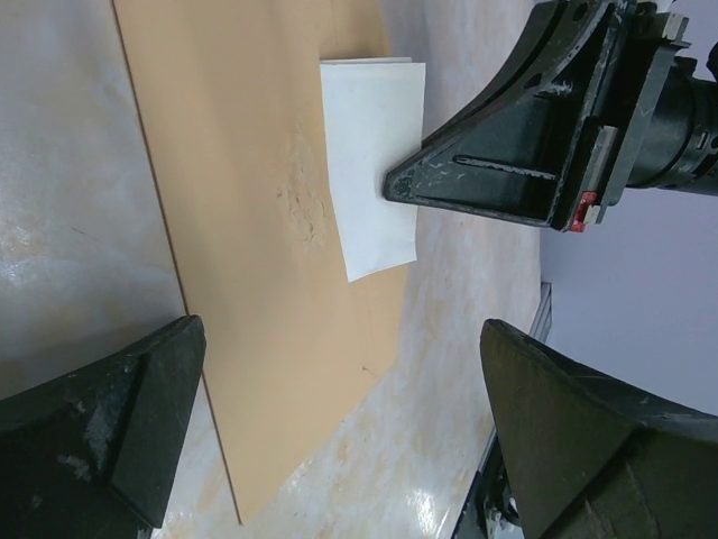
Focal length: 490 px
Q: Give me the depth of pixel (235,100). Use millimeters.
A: Close to 162 mm.
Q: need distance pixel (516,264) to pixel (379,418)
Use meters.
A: Best guess: 0.35 m.
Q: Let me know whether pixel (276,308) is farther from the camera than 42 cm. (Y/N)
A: N
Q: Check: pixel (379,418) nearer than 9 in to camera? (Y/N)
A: N
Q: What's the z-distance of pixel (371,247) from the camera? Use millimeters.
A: 240 mm.
